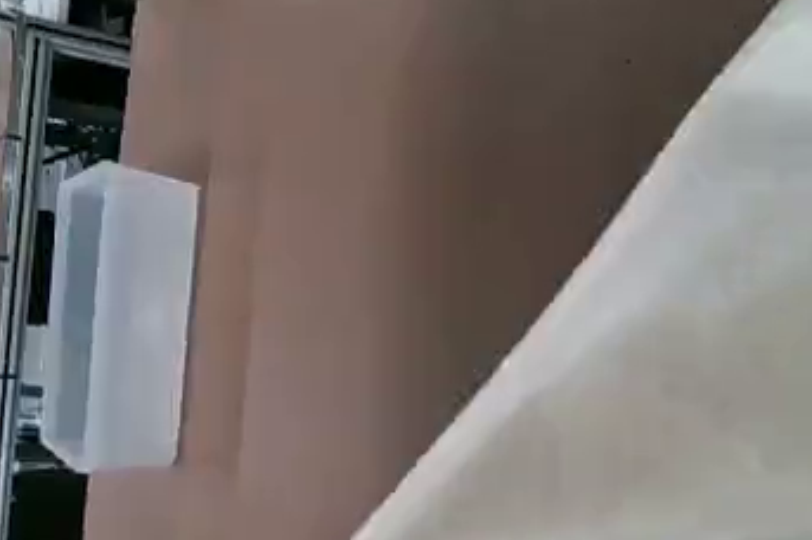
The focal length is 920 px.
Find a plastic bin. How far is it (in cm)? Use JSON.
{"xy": [126, 223], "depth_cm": 91.4}
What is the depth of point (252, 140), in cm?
82.9
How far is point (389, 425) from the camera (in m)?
0.598
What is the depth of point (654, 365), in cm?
16.2
